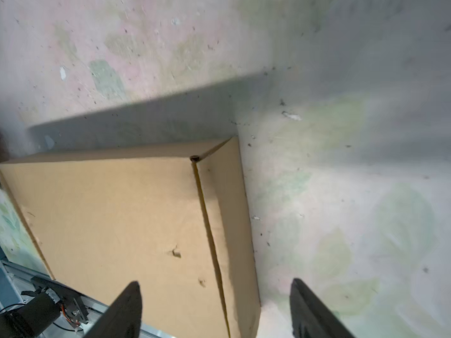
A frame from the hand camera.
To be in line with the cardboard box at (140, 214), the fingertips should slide 2 inches left.
